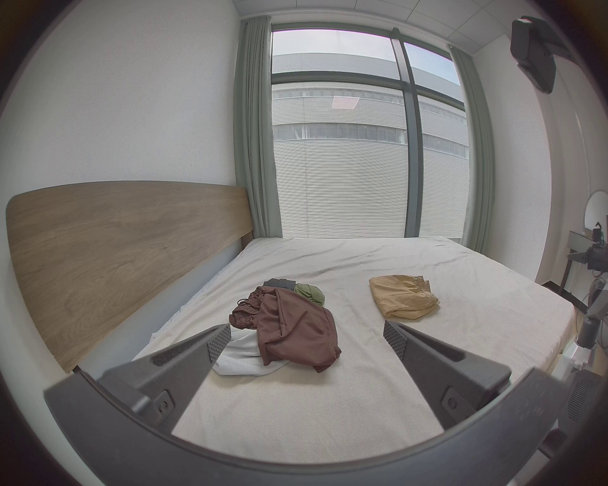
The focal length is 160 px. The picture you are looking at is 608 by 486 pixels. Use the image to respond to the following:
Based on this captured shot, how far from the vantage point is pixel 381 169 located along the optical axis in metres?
1.452

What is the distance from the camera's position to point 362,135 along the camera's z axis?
1370 mm

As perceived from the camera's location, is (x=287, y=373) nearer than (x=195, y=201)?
Yes

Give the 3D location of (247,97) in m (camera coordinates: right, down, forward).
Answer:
(-0.499, -1.284, 1.097)

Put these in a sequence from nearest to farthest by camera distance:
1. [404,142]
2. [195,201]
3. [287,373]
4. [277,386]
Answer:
[277,386] < [287,373] < [195,201] < [404,142]

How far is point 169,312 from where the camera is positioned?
48.3 cm

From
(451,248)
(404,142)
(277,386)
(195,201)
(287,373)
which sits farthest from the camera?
(404,142)

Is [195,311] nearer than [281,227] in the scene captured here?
Yes

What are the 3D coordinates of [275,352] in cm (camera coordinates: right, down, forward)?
(-6.3, 24.4, 32.2)

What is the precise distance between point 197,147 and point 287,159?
85.1cm

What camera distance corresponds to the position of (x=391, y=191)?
4.940 ft

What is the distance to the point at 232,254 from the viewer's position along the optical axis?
113.3 cm

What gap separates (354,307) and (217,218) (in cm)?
86.6

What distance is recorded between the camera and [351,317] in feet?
1.665

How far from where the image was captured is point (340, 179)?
4.869 feet

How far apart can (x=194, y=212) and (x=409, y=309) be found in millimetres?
984

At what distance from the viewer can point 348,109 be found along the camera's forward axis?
1.302 metres

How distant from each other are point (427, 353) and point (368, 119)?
189.6 centimetres

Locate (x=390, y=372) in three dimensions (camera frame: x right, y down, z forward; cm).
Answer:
(20.8, 31.0, 30.2)

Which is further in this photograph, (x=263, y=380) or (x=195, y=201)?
(x=195, y=201)

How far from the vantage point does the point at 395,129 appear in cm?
133.8

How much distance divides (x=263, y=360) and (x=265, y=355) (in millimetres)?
17

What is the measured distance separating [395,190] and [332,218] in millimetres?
733
